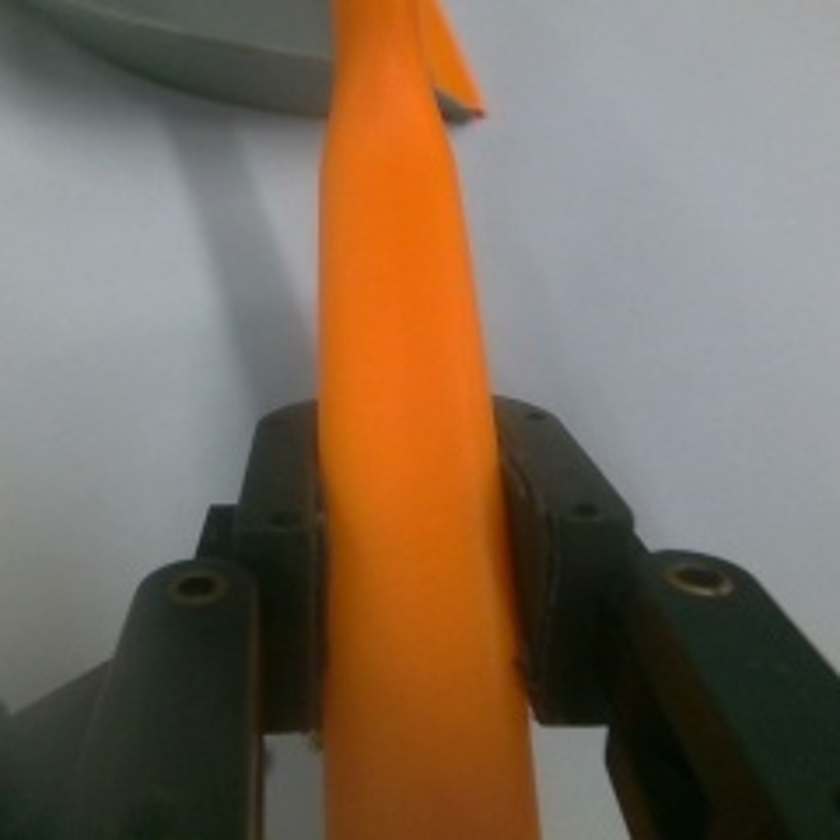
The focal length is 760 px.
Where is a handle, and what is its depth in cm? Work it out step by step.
Pixel: (407, 435)
Edge pixels: (321, 424), (496, 417)
Apparent size = √((496 - 321)² + (424 - 417)²) = 175 px
Real size ≈ 2.1 cm
Distance from the camera = focal length · real size / apparent size = 760 · 2.1 / 175 = 9.1 cm
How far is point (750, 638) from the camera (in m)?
0.061
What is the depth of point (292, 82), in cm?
20.3
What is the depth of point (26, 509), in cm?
15.4
